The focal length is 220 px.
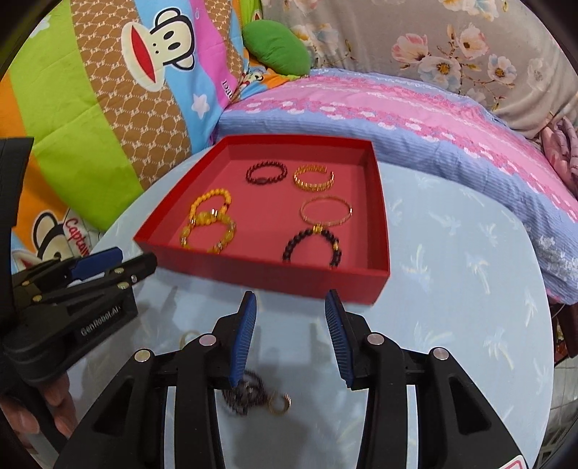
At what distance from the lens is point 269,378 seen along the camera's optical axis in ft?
0.492

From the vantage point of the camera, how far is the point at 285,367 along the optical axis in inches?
6.10

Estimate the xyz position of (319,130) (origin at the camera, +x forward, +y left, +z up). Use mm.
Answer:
(399, -57, 221)

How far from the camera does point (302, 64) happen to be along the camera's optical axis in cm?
72.3

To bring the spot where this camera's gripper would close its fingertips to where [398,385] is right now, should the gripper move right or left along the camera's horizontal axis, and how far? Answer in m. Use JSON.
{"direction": "right", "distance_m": 0.032}

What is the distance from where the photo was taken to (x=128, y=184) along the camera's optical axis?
0.309 metres

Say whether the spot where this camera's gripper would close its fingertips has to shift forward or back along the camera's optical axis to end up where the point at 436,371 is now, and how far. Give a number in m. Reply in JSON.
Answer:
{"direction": "back", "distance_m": 0.074}

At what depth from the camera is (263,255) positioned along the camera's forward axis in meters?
0.229

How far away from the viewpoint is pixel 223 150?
1.115ft

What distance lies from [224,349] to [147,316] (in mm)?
169

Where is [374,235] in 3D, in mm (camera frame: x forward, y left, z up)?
(218, -86, 8)

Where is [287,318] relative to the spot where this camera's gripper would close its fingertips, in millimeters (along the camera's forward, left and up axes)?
(53, 4, -27)

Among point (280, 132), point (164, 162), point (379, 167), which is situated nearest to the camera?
point (379, 167)

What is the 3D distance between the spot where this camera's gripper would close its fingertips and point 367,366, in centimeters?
6.8

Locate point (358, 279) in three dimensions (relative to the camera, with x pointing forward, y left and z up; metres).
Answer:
(0.153, -0.049, -0.027)

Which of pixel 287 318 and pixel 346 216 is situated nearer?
pixel 287 318

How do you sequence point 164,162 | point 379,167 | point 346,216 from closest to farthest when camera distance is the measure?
1. point 346,216
2. point 379,167
3. point 164,162

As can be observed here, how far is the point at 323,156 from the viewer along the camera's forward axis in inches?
13.09

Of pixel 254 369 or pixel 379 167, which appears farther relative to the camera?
pixel 379 167

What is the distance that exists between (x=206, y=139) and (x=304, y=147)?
0.865 ft

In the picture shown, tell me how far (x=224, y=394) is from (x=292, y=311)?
0.091m

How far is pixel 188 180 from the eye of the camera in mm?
271

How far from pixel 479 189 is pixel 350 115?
0.305m

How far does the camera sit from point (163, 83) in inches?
11.84

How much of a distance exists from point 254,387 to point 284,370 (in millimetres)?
27

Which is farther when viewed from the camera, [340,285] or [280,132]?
[280,132]

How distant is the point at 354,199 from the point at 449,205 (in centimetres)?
14.8
